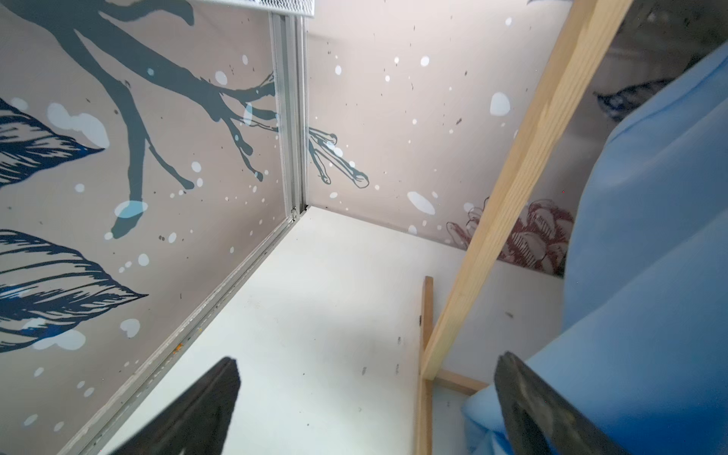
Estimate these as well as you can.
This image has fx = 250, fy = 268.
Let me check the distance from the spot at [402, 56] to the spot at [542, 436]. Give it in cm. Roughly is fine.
45
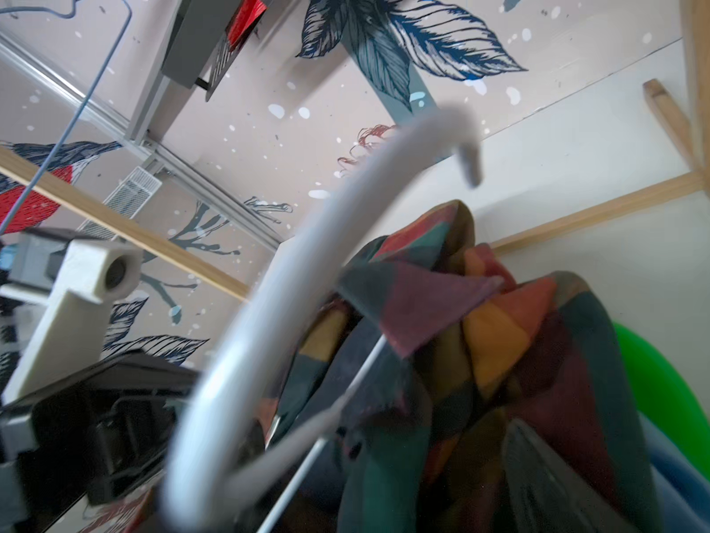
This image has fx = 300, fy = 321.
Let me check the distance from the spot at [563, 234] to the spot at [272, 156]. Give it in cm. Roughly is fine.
63
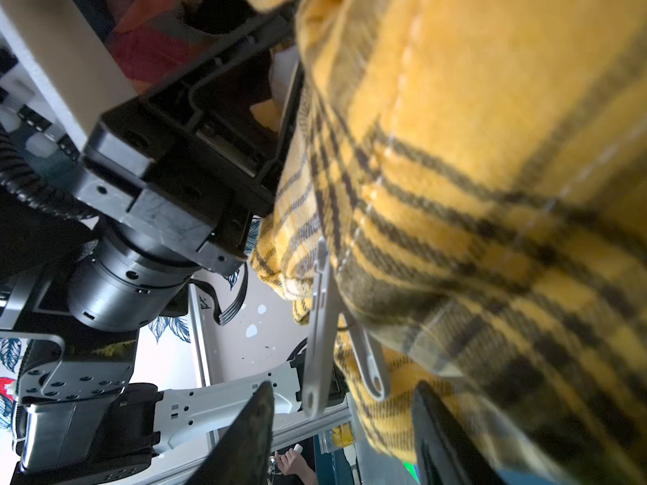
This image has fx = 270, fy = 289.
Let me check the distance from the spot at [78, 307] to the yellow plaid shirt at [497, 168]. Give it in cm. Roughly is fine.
22
